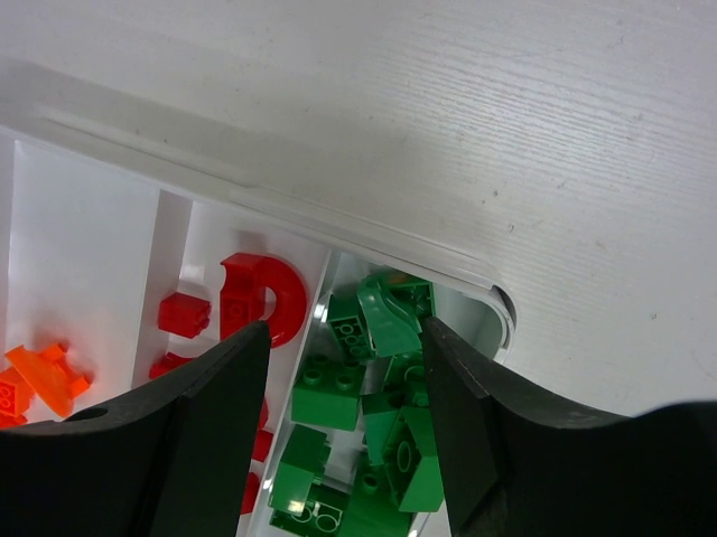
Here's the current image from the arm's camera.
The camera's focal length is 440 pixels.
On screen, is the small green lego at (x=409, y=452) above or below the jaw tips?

In the image, the small green lego at (x=409, y=452) is below the jaw tips.

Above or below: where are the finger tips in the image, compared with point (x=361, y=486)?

The finger tips appear above point (x=361, y=486) in the image.

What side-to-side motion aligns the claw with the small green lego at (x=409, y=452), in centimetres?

Maybe 2.7 centimetres right.

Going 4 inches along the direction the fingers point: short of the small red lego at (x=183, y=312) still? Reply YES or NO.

NO

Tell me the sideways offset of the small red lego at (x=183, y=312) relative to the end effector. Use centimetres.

8.6 centimetres left or so.

